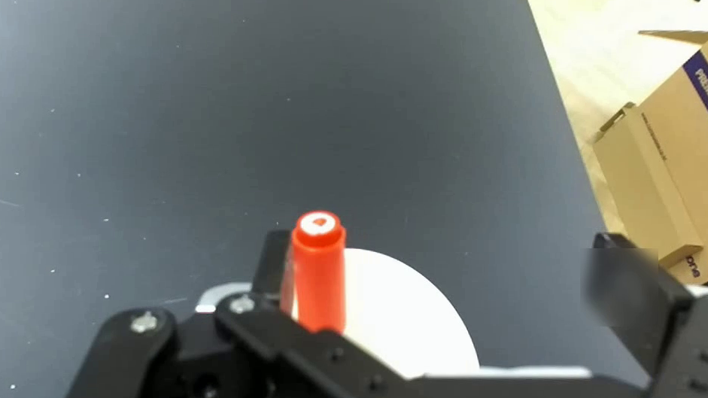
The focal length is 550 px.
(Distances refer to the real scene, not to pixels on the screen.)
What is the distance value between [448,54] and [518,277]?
211 mm

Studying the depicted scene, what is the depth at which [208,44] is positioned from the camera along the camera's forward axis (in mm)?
402

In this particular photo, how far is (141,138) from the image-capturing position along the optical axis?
34.2 cm

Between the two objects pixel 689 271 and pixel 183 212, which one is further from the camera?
pixel 689 271

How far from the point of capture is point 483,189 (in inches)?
15.91

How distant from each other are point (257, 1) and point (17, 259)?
270 millimetres

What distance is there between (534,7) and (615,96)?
443mm

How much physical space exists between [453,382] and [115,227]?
10.20 inches

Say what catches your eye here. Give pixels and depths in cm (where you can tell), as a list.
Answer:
- pen (320, 276)
- cup (403, 314): 19.1 cm

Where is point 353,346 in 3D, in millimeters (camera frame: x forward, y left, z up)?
(95, 0, -25)

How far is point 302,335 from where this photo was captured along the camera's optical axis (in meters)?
0.10

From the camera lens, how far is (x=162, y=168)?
0.34 metres

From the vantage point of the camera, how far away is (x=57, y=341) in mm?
266

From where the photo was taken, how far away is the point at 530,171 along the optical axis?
429 millimetres

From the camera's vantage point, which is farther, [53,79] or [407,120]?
[407,120]

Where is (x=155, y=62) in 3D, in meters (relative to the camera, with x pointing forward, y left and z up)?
(0.378, 0.138, 0.095)

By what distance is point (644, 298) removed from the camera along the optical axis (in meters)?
0.14
